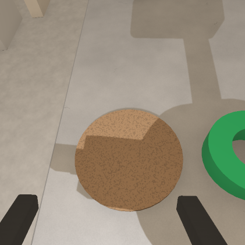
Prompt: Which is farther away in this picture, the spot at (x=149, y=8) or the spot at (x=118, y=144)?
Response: The spot at (x=149, y=8).

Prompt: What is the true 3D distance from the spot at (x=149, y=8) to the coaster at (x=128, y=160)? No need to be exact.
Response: 219mm.

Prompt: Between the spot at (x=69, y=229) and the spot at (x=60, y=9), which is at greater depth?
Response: The spot at (x=60, y=9).

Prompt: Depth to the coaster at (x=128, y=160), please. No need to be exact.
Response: 162mm.

